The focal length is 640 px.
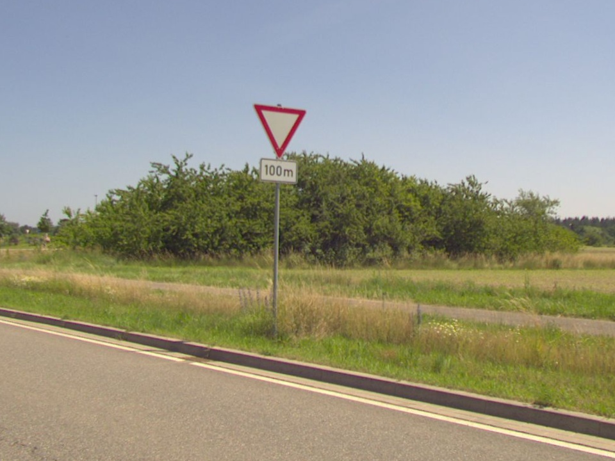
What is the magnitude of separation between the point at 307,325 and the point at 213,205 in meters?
34.2

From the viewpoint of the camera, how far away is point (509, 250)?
4906cm

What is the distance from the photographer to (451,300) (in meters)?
15.7

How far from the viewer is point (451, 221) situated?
49.8 metres

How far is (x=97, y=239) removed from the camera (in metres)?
41.4

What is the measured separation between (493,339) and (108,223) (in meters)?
33.8

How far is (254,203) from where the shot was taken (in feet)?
143

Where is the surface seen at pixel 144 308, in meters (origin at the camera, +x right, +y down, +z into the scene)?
(-3.33, 1.55, 13.17)

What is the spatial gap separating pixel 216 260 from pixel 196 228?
90.2 inches

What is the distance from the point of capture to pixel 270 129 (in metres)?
9.08

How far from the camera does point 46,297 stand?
16152 mm

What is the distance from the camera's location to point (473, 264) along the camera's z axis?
45839 mm

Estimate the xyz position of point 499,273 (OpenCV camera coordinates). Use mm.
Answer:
(14170, 3021, 46736)

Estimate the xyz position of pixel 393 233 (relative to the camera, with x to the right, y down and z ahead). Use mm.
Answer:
(5981, 191, 44451)

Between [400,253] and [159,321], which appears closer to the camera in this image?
[159,321]

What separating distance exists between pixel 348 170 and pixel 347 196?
2.30 m

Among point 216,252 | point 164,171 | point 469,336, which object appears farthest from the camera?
point 164,171

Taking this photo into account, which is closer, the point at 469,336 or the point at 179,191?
the point at 469,336

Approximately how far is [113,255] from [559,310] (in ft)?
110

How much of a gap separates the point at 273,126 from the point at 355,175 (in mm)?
38871

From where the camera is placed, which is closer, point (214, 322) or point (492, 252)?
point (214, 322)

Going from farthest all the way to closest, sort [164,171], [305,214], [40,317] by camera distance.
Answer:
1. [305,214]
2. [164,171]
3. [40,317]

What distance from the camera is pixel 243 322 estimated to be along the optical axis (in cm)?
1033
